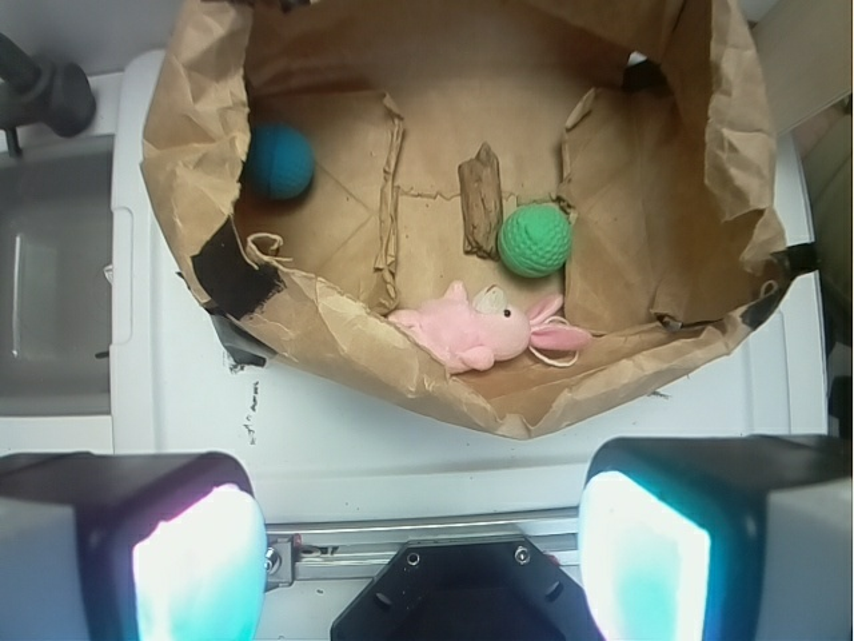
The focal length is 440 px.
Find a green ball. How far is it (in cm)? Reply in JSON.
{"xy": [534, 241], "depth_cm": 22.9}
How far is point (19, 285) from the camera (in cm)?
32.3
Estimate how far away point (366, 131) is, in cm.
26.3
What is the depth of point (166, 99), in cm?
15.8
